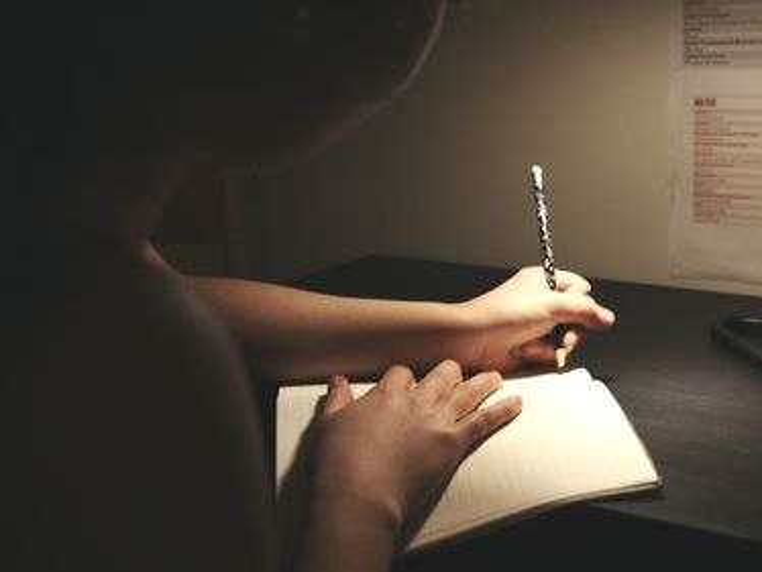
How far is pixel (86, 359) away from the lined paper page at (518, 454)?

35.0 cm

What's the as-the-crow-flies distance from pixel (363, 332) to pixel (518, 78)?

40.5 cm

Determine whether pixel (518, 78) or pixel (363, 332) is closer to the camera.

pixel (363, 332)

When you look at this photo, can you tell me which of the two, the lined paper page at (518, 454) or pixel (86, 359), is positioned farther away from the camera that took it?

the lined paper page at (518, 454)

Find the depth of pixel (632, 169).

132.5 cm

